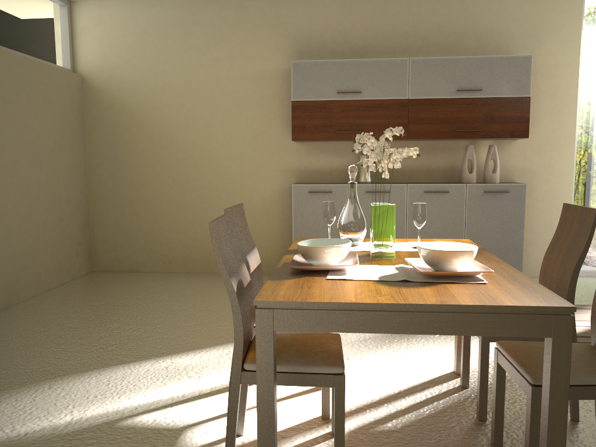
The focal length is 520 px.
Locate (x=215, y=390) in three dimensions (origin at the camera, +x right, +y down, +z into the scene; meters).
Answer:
(-0.45, 0.91, 2.82)

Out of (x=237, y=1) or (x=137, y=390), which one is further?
(x=237, y=1)

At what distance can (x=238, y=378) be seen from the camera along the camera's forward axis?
198 centimetres

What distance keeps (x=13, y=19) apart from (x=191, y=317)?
3.18 metres

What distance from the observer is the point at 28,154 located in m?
4.75

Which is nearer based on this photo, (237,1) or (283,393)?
(283,393)

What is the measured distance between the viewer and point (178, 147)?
18.7 feet

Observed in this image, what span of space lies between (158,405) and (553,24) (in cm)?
508

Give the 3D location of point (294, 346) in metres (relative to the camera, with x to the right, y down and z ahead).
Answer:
(-0.02, 0.50, 2.10)

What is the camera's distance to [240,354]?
197 cm

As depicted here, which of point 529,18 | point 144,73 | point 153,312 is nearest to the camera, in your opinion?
point 153,312

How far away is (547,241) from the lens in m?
5.43

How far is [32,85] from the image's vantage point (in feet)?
15.7

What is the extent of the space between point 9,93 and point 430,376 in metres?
4.11

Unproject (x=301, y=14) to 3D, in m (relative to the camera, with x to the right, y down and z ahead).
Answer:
(0.03, -2.18, 5.40)

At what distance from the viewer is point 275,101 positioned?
553 centimetres

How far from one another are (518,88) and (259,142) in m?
2.65

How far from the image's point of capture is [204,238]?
5785mm

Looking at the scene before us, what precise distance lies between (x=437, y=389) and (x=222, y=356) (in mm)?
1348

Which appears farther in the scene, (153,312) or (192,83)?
(192,83)

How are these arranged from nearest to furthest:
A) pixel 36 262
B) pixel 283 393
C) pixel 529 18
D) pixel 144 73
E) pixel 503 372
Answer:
pixel 503 372, pixel 283 393, pixel 36 262, pixel 529 18, pixel 144 73

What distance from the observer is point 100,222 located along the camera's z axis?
19.3 feet

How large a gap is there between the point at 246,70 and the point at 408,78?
1.71m
